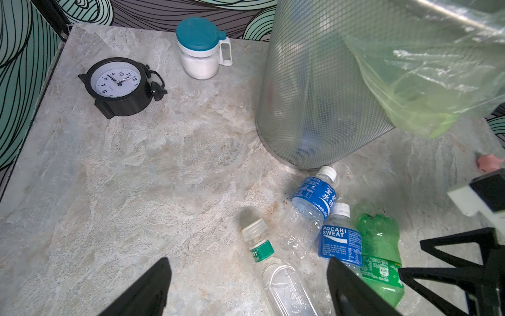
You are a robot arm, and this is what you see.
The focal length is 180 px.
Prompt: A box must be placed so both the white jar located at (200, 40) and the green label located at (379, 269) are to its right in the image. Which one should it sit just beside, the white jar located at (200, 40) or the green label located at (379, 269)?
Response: The white jar

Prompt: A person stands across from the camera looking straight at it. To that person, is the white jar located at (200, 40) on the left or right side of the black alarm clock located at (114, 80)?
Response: Left

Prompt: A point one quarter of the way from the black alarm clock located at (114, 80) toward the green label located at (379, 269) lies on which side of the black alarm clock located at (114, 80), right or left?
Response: Right

